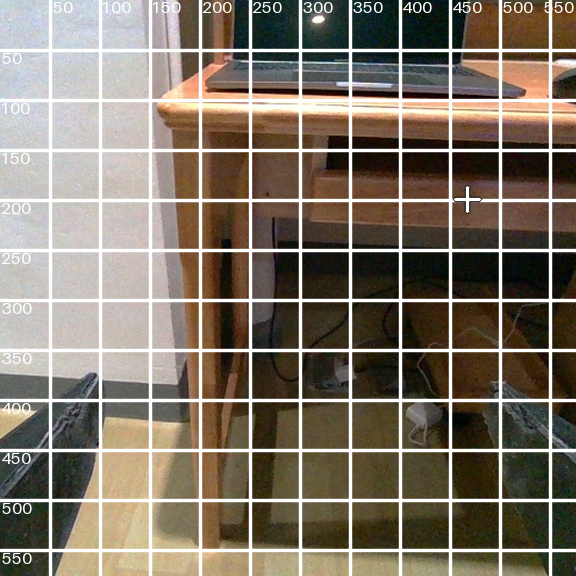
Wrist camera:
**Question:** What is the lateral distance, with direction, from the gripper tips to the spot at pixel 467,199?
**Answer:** right 18.9 cm

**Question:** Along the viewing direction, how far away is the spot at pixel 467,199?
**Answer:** 43.6 cm

